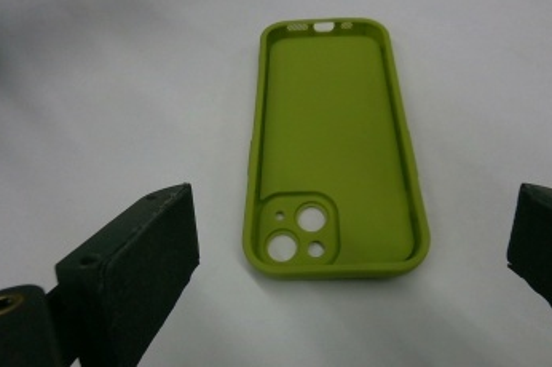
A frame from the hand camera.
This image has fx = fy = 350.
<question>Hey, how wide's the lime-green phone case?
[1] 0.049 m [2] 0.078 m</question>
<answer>2</answer>
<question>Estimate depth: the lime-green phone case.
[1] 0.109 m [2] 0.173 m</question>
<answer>2</answer>
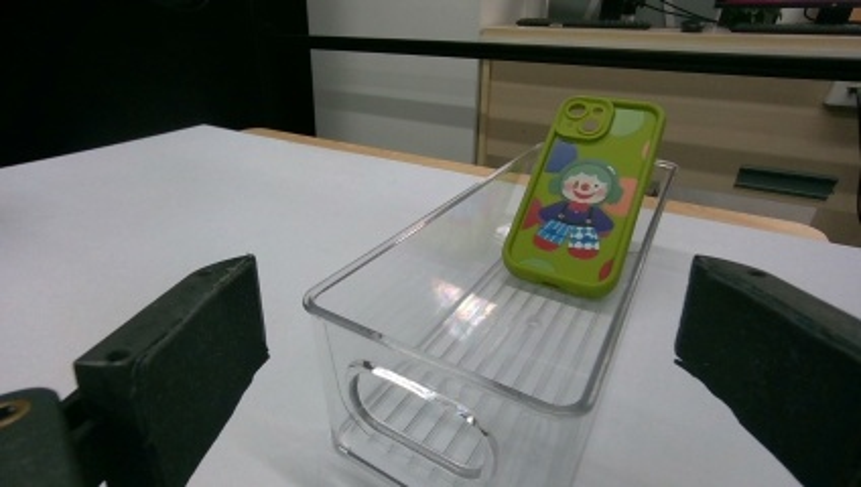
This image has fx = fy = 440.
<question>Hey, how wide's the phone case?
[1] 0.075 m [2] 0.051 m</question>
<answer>1</answer>
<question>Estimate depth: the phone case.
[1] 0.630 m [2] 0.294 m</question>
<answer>2</answer>
